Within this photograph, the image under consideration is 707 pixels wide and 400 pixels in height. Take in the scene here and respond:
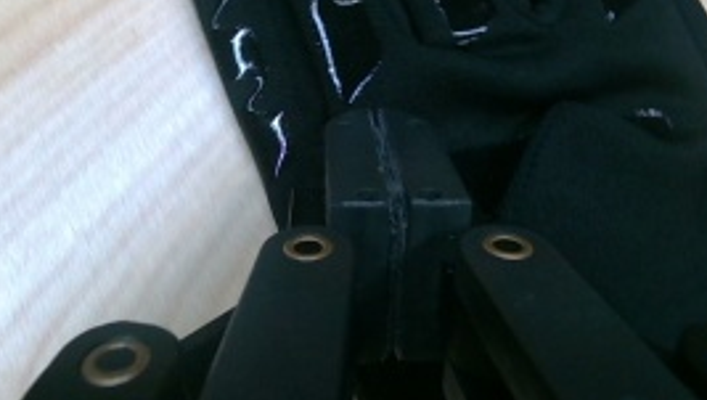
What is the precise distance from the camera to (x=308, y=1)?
0.106 metres

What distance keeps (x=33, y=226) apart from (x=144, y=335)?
58mm

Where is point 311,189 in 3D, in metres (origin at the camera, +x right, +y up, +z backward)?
(-0.007, 0.002, -0.097)

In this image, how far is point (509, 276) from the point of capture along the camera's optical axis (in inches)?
2.76

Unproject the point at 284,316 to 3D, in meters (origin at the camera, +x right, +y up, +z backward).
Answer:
(-0.008, -0.013, -0.064)

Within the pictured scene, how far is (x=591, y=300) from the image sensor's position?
0.216 ft

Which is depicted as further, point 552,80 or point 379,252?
point 552,80

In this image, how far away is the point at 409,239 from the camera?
8.2cm

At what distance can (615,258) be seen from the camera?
0.337 feet

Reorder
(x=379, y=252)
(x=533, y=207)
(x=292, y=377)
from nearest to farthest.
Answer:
(x=292, y=377) → (x=379, y=252) → (x=533, y=207)

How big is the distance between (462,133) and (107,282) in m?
0.071

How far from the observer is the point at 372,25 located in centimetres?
10.6

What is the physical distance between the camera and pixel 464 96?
0.348 feet

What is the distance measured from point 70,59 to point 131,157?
26mm

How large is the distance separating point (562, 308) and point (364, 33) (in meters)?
0.062

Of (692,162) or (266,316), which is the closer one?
(266,316)

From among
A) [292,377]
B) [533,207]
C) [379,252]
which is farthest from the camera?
[533,207]

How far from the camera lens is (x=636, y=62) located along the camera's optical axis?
11.2 cm

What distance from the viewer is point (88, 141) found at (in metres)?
0.112

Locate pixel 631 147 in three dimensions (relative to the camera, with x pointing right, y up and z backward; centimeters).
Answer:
(5.2, 1.0, -10.8)

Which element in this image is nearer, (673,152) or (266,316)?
(266,316)

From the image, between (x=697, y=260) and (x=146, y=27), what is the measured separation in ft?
0.383

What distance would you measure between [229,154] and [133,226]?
0.90 inches
